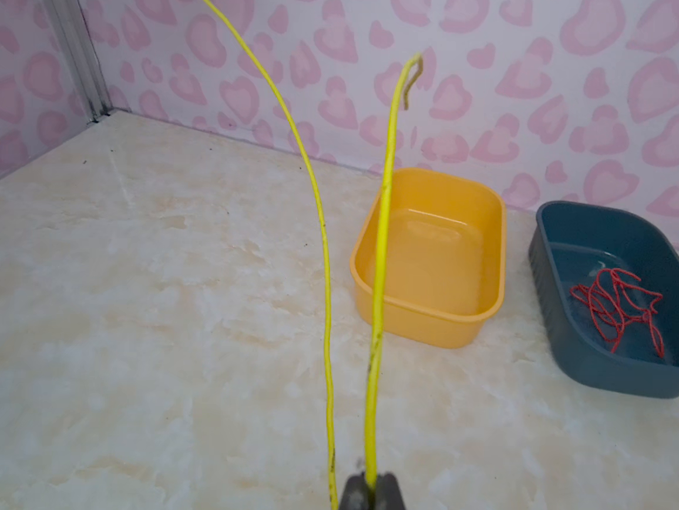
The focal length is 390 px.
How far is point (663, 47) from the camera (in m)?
0.486
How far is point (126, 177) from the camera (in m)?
0.583
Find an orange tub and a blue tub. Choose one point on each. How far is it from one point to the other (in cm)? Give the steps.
Orange tub: at (447, 214), depth ≈ 57.4 cm
Blue tub: at (588, 238), depth ≈ 55.3 cm
Difference across the image ≈ 19.6 cm
Depth difference = 57.4 - 55.3 = 2.1 cm
Straight-line distance = sqrt(difference across the image^2 + depth difference^2) = sqrt(19.6^2 + 2.1^2) = 19.7 cm
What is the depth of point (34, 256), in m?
0.463
